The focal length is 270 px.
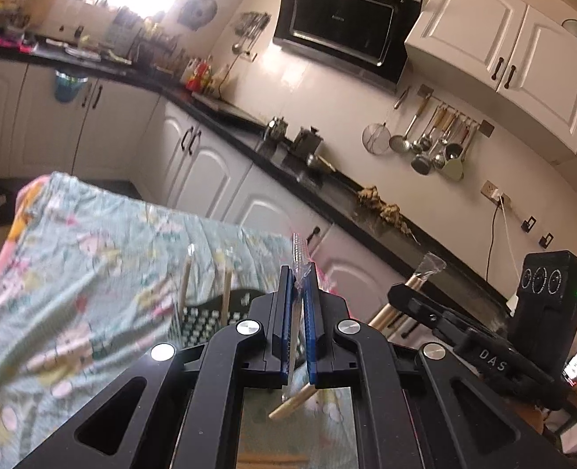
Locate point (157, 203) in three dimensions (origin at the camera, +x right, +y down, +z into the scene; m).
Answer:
(-0.729, -0.161, 1.392)

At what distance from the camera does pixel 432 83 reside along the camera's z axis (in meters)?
1.111

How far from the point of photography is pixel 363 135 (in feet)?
4.344

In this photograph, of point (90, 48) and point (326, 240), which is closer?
point (326, 240)

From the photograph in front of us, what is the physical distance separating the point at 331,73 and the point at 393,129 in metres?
0.518

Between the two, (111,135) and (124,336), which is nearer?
(124,336)

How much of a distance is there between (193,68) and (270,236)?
1.485 meters

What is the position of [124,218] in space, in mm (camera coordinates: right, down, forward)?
(-370, -30, 535)

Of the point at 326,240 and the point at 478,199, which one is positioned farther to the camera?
the point at 478,199

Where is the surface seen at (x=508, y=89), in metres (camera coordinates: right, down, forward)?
(0.879, -0.553, 0.696)

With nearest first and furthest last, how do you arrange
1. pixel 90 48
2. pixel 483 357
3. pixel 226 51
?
pixel 483 357 → pixel 90 48 → pixel 226 51

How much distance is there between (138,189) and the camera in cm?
149.3

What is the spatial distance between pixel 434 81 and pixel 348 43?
49.7 centimetres

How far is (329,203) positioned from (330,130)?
73.0 cm

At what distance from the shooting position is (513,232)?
1.008m

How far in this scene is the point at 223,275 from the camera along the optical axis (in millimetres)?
580

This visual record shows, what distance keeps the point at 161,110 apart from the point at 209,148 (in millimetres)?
502

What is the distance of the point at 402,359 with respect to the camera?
73 millimetres

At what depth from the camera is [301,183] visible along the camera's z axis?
0.916 meters

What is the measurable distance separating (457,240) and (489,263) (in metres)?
0.215

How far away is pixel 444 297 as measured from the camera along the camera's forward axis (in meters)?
0.704

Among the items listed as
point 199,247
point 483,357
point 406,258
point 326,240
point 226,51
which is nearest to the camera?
point 483,357

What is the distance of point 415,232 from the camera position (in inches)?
47.87
